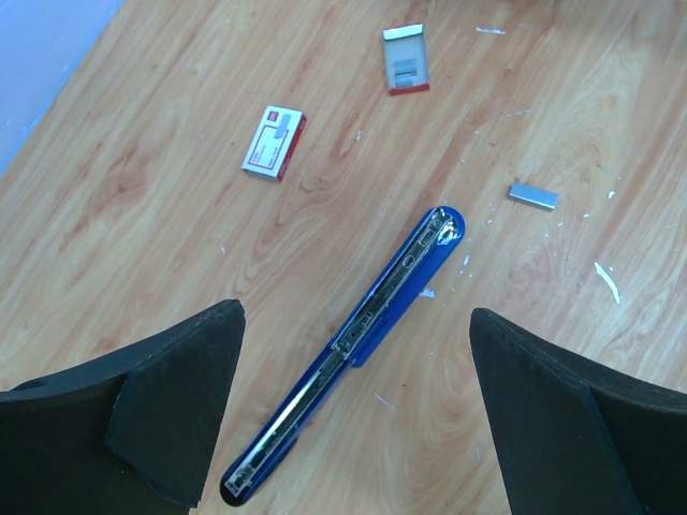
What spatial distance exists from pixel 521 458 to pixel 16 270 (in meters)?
0.52

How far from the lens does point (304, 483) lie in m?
0.33

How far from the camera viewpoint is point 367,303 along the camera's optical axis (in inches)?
12.93

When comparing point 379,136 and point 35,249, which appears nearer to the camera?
point 379,136

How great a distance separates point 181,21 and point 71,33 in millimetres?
124

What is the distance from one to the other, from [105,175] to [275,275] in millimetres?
227

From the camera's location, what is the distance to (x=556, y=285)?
327 mm

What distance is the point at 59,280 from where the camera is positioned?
42.3 centimetres

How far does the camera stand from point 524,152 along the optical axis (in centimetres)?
35.5

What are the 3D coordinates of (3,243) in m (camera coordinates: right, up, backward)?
(-0.375, 0.020, -0.448)

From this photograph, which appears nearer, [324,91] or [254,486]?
[254,486]

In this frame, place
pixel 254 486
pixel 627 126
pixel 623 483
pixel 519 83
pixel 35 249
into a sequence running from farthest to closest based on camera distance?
pixel 35 249 > pixel 519 83 > pixel 627 126 > pixel 254 486 > pixel 623 483

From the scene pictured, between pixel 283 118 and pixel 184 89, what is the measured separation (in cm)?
13.3

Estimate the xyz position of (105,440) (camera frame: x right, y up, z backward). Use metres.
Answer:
(-0.044, -0.033, -0.075)

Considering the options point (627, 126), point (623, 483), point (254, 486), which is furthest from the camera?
point (627, 126)

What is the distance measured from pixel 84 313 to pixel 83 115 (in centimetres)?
22.6

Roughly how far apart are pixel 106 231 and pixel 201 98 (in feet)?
0.55

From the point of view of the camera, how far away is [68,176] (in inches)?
17.72

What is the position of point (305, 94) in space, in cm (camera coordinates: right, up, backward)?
(-4.4, 16.4, -41.2)

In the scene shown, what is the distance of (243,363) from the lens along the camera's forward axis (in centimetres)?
36.5

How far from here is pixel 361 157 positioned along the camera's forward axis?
0.39 meters

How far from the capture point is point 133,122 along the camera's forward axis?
0.45m

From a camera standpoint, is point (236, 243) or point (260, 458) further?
point (236, 243)
